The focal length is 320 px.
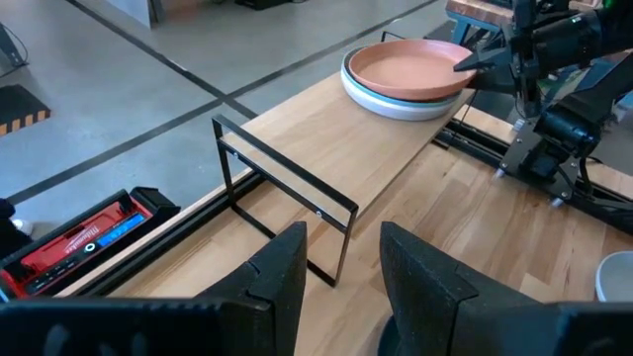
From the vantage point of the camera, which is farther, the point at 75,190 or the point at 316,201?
the point at 75,190

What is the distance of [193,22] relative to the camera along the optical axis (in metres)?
3.103

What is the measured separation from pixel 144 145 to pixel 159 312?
2.074 metres

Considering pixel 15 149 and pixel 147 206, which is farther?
pixel 15 149

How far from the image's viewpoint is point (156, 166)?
5.708 ft

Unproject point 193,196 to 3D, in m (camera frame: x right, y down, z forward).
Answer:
(-0.633, 0.080, 1.615)

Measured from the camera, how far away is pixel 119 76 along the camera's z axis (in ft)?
7.654

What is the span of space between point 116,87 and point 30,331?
268.3cm

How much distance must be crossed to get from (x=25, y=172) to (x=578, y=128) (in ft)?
7.259

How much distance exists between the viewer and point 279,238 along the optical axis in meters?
0.090

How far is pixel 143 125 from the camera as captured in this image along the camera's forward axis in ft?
6.475

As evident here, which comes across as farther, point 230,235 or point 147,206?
point 147,206

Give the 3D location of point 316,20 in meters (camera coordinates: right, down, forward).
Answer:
(-0.018, -1.722, 3.427)

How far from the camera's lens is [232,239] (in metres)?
0.469

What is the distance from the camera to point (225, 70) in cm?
252.1

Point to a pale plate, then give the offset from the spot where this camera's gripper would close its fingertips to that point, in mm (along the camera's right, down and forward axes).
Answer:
(397, 102), offset (95, -124, 320)

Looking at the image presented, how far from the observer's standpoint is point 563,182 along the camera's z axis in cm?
57.8

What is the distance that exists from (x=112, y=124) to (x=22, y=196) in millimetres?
624
